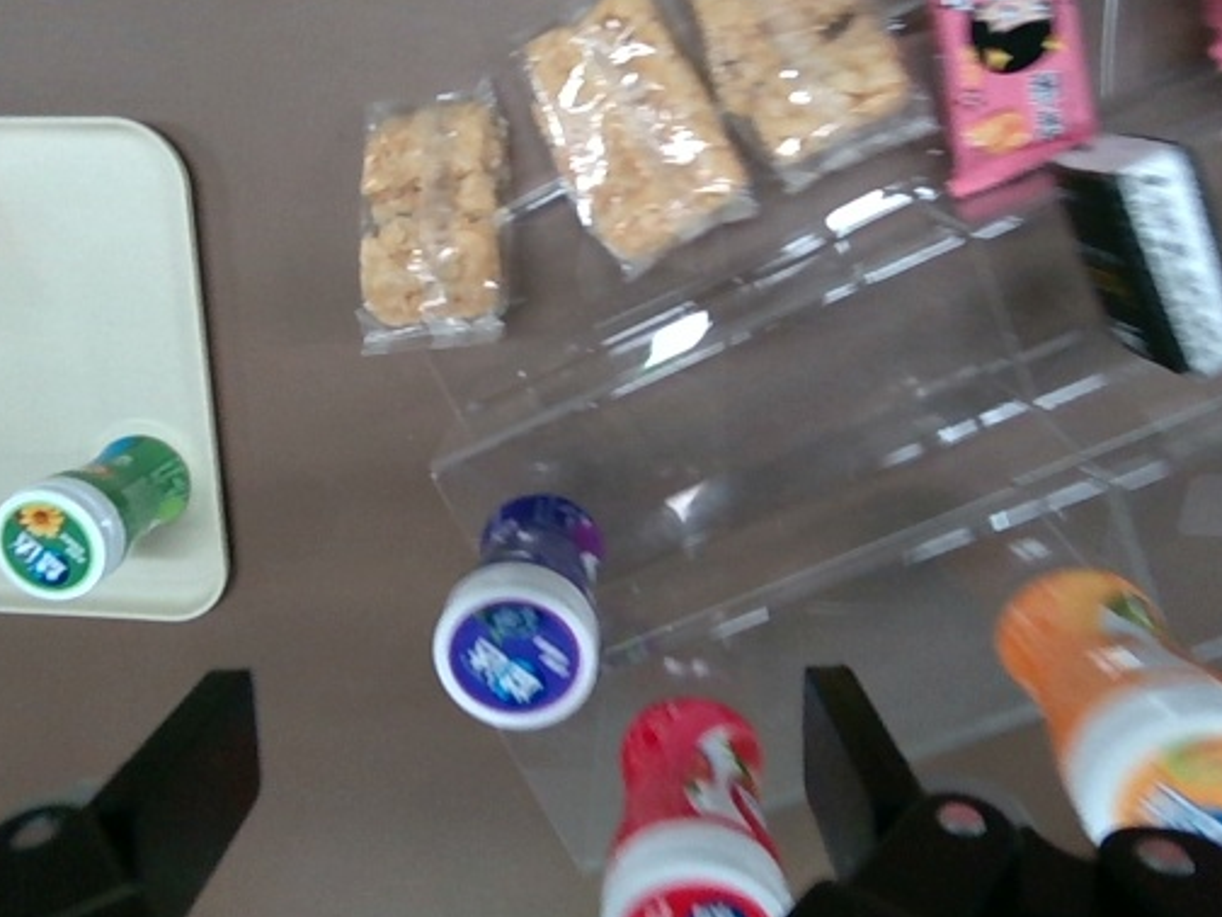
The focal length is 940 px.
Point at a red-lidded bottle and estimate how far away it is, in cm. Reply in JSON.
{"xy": [694, 855], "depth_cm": 26.1}
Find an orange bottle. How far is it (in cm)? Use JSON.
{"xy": [1152, 724], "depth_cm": 23.8}
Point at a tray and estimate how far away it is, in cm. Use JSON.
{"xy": [30, 306], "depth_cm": 47.9}
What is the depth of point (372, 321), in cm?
41.2
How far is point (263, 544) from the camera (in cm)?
50.2
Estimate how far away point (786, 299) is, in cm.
44.5
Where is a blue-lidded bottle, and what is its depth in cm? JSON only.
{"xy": [520, 624], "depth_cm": 30.8}
